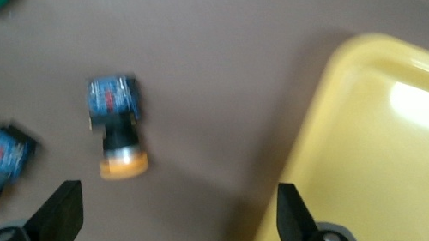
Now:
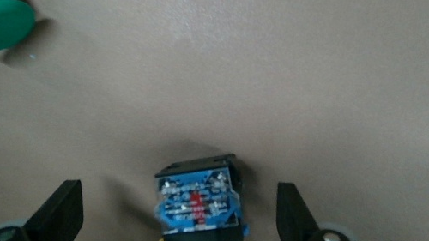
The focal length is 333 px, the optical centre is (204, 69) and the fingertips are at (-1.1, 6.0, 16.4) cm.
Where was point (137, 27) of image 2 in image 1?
out of view
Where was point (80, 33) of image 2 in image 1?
[41, 1]
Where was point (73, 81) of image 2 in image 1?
[37, 33]
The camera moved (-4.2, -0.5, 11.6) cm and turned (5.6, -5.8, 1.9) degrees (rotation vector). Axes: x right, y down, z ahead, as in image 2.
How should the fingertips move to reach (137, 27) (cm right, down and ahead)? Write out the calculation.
In image 1: out of view, so can't triangulate
Depth by eye ≈ 17.0 cm
Right of the camera = (x - centre x) * depth / focal length = (137 - 204) * 17.0 / 333 = -3.4 cm
Down from the camera = (y - centre y) * depth / focal length = (27 - 69) * 17.0 / 333 = -2.1 cm
Offset = (right, down, depth) - fingertips = (-3.4, -2.1, 17.0) - (-1.1, 6.0, 16.4) = (-2.3, -8.1, 0.6) cm
Would the fingertips close on that exact spot? no
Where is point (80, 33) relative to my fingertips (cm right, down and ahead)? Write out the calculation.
In image 1: (41, 1)
Lens distortion: small
Without the rotation = (41, 1) rotated by (-5.6, 5.8, -1.9) degrees = (81, 41)
Parallax in y = 41 - 33 = 8 px, too small to triangulate
Depth by eye ≈ 17.5 cm
Right of the camera = (x - centre x) * depth / focal length = (80 - 204) * 17.5 / 333 = -6.5 cm
Down from the camera = (y - centre y) * depth / focal length = (33 - 69) * 17.5 / 333 = -1.9 cm
Offset = (right, down, depth) - fingertips = (-6.5, -1.9, 17.5) - (-1.1, 6.0, 16.4) = (-5.4, -7.9, 1.1) cm
Would the fingertips close on that exact spot? no
